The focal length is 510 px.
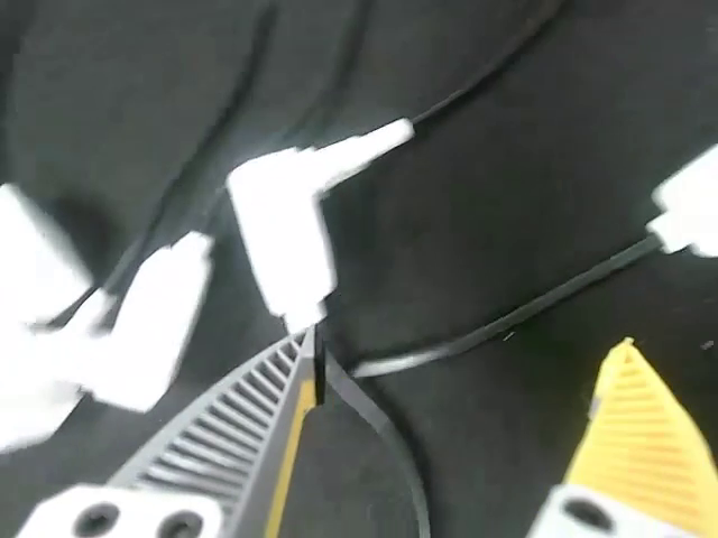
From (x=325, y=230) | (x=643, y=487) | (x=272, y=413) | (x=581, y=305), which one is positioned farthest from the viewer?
(x=325, y=230)

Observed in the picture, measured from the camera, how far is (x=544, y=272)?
172 millimetres

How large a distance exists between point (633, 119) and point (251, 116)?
13.6cm

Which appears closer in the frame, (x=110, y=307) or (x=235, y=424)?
(x=235, y=424)

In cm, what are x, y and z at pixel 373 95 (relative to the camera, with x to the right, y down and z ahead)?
(1.0, -6.2, 19.0)

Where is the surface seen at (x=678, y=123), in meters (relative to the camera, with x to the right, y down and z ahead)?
(0.108, -0.045, 0.167)

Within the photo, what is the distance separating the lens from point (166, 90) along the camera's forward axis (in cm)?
21.0

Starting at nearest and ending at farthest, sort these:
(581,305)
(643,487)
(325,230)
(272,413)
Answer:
(643,487)
(272,413)
(581,305)
(325,230)

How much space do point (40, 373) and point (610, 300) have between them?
0.200 m

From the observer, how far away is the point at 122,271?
0.206 metres

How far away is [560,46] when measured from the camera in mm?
177

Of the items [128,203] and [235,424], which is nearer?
[235,424]

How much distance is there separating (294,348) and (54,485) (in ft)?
0.511

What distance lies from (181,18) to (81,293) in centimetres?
11.8

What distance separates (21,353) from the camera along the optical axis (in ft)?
0.615

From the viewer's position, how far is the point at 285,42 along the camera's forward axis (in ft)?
0.656

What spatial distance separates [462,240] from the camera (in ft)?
0.587

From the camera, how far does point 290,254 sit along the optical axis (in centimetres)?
16.8

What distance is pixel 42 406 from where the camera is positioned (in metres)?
0.190

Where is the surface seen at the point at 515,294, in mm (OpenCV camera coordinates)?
(57, 11, 174)

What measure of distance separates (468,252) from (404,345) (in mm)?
40

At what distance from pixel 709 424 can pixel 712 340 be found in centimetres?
2.6
